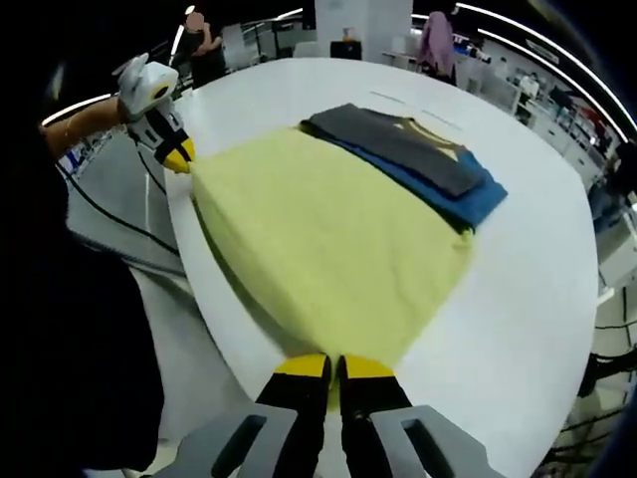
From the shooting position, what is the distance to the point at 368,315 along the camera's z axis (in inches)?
6.49

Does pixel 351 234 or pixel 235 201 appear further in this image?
pixel 235 201

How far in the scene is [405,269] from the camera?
0.603 feet

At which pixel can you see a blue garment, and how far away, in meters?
(468,199), 0.219 meters

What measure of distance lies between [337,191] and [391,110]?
0.325m

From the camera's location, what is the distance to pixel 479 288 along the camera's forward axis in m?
0.171

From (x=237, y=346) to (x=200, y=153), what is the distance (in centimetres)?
38.0

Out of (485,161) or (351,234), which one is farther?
(485,161)

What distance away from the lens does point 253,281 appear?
0.572ft

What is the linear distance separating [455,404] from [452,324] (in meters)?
0.074

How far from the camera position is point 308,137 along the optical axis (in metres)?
0.308

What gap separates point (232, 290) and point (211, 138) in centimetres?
38.5

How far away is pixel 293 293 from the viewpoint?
163mm

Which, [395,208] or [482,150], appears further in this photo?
[482,150]

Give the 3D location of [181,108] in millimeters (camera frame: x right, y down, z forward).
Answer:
(-757, -756, 663)

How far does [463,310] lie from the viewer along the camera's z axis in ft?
0.533

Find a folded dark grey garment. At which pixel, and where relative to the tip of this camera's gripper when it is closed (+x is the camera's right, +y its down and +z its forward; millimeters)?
(398,144), offset (94, -230, 156)

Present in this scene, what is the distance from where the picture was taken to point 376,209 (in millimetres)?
222

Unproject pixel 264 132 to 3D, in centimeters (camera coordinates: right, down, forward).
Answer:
(-12.8, -23.8, 34.1)
